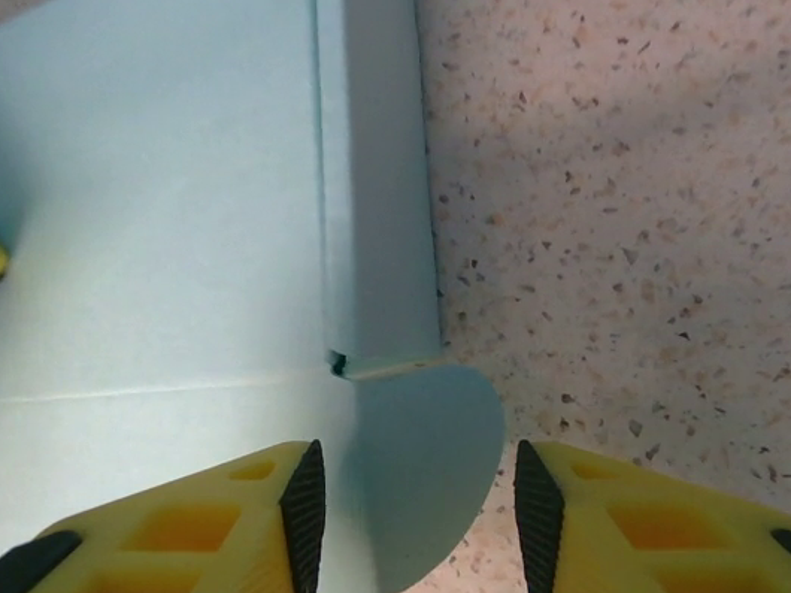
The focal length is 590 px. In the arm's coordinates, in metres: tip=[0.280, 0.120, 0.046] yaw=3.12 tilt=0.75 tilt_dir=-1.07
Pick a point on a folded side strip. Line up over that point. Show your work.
Folded side strip: at (372, 187)
Where the gripper would land: (490, 440)
Offset right in the picture ≈ -0.014 m
Offset up in the picture ≈ 0.051 m
Picture right, in the arm's axes = (cos(yaw), sin(yaw)) = (cos(3.12), sin(3.12)) = (-1.000, 0.022)
Picture up, in the arm's axes = (-sin(yaw), cos(yaw)) = (-0.022, -1.000)
Move = offset right × picture right + offset up × picture up = -0.014 × (-1.000, 0.022) + 0.051 × (-0.022, -1.000) = (0.013, -0.051) m
Goal = tip + move = (0.280, 0.120) + (0.013, -0.051) = (0.293, 0.069) m
Distance to move = √(0.013² + (-0.051)²) = 0.053 m
Lined up already (within 0.02 m)? 0.053 ≥ 0.02, so no
